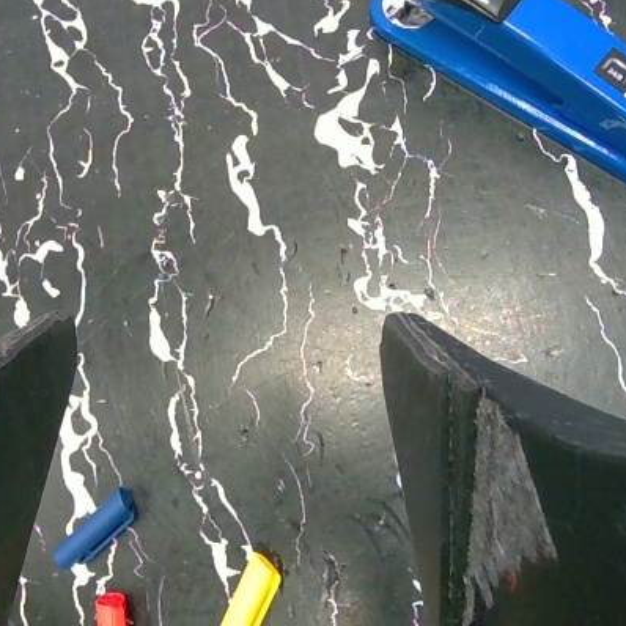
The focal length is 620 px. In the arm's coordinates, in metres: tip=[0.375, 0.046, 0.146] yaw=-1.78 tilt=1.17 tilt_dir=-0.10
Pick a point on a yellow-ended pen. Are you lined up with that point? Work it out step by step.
Yellow-ended pen: at (261, 578)
Going straight down, the gripper lands at: (312, 371)
Gap right in the picture ≈ -0.023 m
Gap up in the picture ≈ -0.081 m
Picture right, in the arm's axes = (cos(yaw), sin(yaw)) = (cos(-1.78), sin(-1.78)) = (-0.208, -0.978)
Picture up, in the arm's axes = (-sin(yaw), cos(yaw)) = (0.978, -0.208)
Move = gap right · picture right + gap up · picture up = -0.023 · (-0.208, -0.978) + (-0.081) · (0.978, -0.208) = (-0.074, 0.039) m
Goal = tip + move = (0.375, 0.046) + (-0.074, 0.039) = (0.301, 0.085) m
Distance to move = √((-0.074)² + 0.039²) = 0.084 m
Lined up (within 0.02 m)? 0.084 ≥ 0.02, so no
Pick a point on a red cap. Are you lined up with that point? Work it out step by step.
Red cap: at (107, 601)
Going straight down, the gripper lands at: (312, 371)
Gap right in the picture ≈ -0.090 m
Gap up in the picture ≈ -0.094 m
Picture right, in the arm's axes = (cos(yaw), sin(yaw)) = (cos(-1.78), sin(-1.78)) = (-0.208, -0.978)
Picture up, in the arm's axes = (-sin(yaw), cos(yaw)) = (0.978, -0.208)
Move = gap right · picture right + gap up · picture up = -0.090 · (-0.208, -0.978) + (-0.094) · (0.978, -0.208) = (-0.073, 0.108) m
Goal = tip + move = (0.375, 0.046) + (-0.073, 0.108) = (0.302, 0.154) m
Distance to move = √((-0.073)² + 0.108²) = 0.130 m
Lined up (within 0.02 m)? 0.130 ≥ 0.02, so no
